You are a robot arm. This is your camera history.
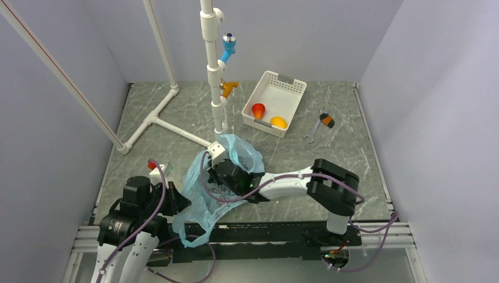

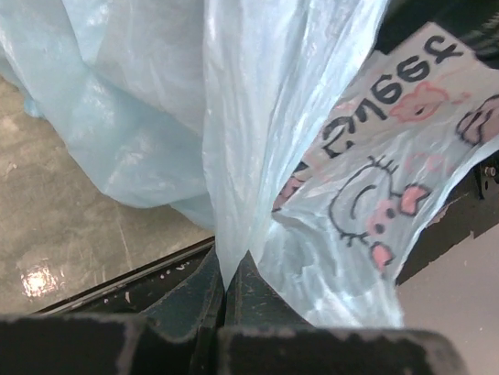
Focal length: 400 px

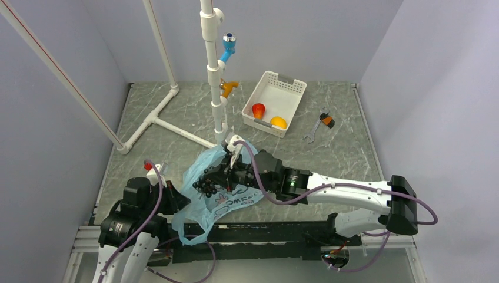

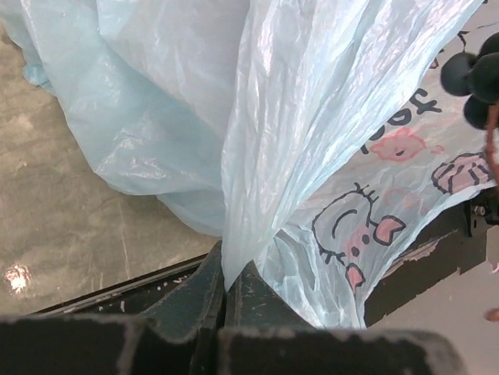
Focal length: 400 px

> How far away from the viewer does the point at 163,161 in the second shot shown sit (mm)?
223
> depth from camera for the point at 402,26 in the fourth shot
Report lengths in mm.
100
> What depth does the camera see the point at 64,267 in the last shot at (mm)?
226
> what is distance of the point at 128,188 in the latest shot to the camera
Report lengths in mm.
222
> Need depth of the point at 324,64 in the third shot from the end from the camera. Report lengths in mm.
100
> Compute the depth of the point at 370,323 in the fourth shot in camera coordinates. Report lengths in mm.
382
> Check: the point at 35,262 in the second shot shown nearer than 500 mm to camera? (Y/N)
Y
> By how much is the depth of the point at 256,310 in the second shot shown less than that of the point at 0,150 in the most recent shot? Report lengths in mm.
123
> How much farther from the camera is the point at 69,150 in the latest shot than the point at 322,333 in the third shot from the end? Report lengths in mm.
191
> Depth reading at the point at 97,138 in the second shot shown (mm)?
220
